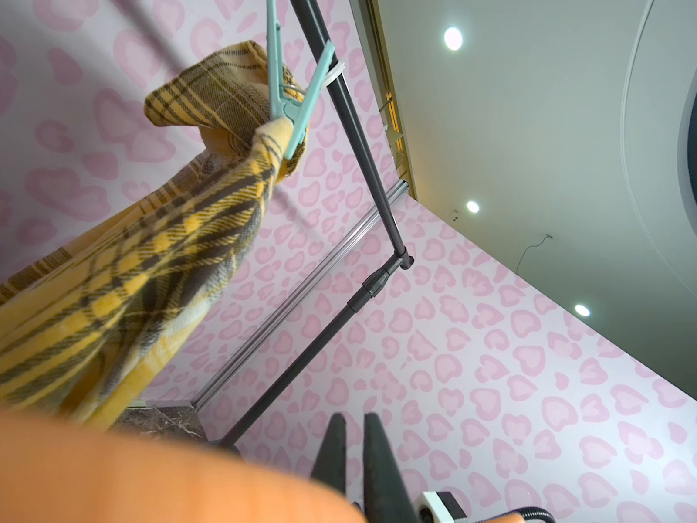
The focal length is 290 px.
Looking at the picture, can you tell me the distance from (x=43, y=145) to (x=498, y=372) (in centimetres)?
93.8

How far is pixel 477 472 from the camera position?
0.661 meters

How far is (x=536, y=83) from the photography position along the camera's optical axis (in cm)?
149.5

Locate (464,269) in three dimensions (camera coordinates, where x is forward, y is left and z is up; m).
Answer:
(0.837, -0.334, -0.022)

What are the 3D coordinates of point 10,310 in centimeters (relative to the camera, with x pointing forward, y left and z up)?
(10.1, 11.4, -1.6)

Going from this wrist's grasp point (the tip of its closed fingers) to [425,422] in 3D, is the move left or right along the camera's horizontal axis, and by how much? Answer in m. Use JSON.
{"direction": "right", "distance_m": 0.191}

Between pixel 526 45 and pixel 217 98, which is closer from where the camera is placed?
pixel 217 98

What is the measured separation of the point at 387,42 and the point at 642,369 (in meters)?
2.308

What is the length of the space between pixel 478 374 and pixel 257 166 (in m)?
0.780

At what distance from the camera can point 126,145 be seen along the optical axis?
0.460m

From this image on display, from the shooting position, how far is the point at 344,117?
303 millimetres

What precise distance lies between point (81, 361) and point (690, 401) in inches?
37.95

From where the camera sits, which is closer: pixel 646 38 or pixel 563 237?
pixel 646 38

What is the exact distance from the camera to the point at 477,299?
798 mm

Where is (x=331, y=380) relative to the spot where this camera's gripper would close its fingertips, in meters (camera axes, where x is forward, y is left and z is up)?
(0.748, 0.052, -0.271)

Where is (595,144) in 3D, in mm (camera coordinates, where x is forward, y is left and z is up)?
(1478, -1274, 563)

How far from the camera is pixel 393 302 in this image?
86.5cm

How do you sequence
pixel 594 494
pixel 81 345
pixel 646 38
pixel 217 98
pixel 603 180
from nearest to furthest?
pixel 81 345
pixel 217 98
pixel 594 494
pixel 646 38
pixel 603 180

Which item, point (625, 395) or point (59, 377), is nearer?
point (59, 377)

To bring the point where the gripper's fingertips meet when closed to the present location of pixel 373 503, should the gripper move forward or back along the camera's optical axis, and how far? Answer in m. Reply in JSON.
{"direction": "back", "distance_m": 0.035}

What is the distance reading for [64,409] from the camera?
108 millimetres

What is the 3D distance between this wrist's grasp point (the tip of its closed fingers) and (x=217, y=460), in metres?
0.059

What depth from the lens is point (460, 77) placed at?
1836mm

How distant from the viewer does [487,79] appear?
1.695 m

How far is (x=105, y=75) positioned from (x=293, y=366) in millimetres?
490

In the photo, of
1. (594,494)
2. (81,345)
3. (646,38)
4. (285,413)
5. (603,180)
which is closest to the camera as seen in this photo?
(81,345)

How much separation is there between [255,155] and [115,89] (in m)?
0.457
